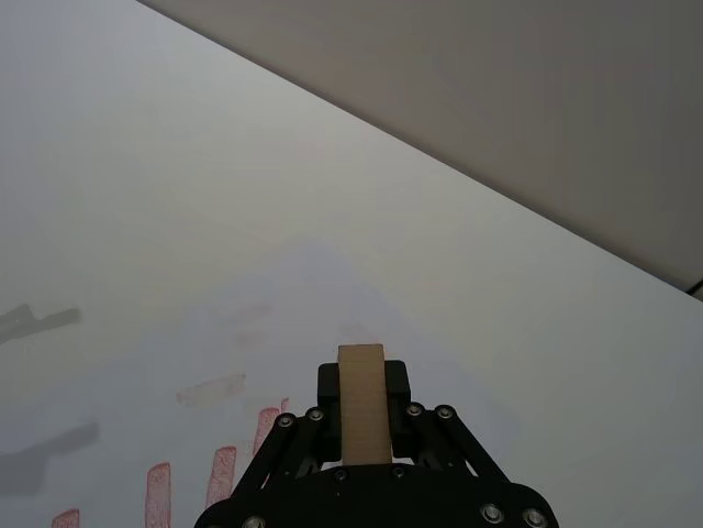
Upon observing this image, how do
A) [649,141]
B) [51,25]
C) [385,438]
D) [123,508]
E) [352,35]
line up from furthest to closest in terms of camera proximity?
[51,25], [352,35], [649,141], [123,508], [385,438]

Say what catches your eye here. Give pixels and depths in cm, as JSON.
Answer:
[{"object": "wooden block", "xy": [365, 418], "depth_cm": 15.1}]

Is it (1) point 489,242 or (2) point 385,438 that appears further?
(1) point 489,242

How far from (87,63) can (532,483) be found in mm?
567

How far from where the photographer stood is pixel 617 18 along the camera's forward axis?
269 millimetres

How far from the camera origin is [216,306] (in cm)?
30.4

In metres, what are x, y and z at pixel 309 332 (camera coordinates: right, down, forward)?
(-0.028, 0.047, 0.299)

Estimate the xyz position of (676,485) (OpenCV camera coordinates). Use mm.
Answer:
(198, 134, 260)

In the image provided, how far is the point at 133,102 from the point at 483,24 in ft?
1.104

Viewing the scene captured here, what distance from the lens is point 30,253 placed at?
12.42 inches

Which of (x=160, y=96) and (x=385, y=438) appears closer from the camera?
(x=385, y=438)

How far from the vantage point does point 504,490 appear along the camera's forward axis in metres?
0.103

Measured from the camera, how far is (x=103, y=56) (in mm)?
477

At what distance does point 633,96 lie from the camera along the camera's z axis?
28.9 centimetres

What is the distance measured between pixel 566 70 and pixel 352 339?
0.244m

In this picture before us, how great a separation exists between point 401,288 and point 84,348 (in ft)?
0.720

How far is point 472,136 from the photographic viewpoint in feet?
1.268

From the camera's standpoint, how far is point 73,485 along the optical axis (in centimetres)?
23.0
